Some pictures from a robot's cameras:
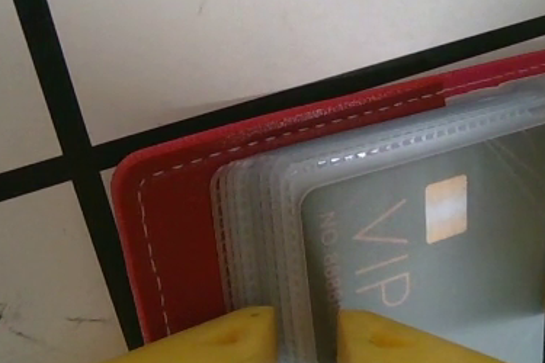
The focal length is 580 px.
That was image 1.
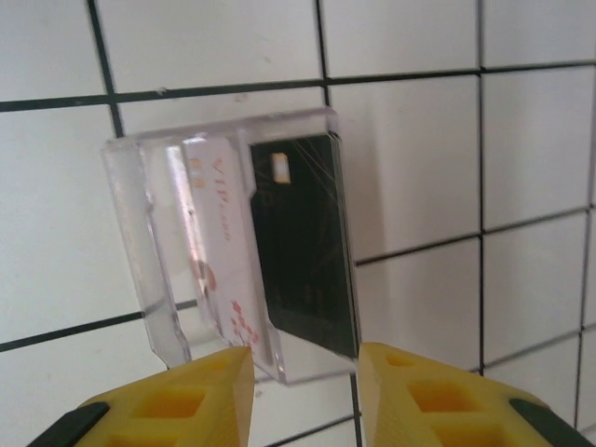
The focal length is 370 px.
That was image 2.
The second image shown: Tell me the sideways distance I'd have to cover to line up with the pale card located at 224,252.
31 mm left

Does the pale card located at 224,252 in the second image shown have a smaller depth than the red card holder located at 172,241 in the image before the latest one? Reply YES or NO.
NO

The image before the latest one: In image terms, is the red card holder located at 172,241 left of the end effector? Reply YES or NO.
YES

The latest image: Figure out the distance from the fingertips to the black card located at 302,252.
58 mm

